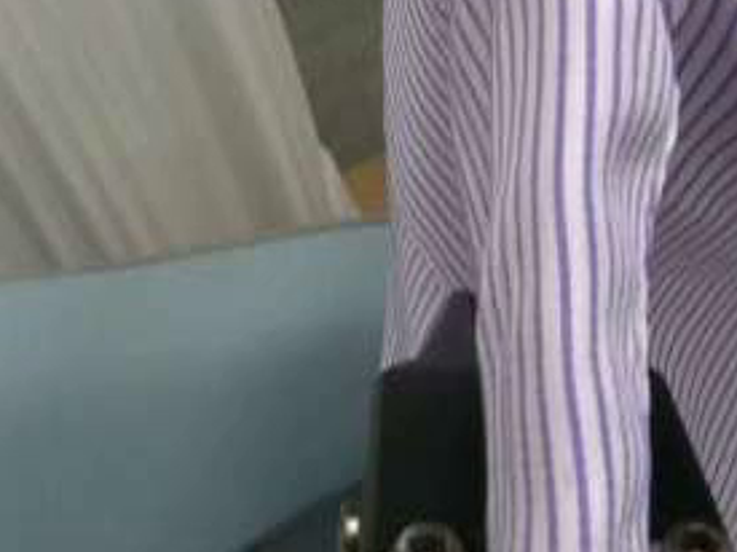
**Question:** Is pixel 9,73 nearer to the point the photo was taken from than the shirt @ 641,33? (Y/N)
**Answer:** N.

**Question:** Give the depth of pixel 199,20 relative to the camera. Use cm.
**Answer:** Approx. 114 cm.

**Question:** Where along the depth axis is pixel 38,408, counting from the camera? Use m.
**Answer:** Approx. 0.64 m.

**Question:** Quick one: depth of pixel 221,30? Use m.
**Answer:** Approx. 1.15 m.

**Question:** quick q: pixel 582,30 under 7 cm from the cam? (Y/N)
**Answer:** N.

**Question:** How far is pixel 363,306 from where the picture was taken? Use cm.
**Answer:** Approx. 61 cm.

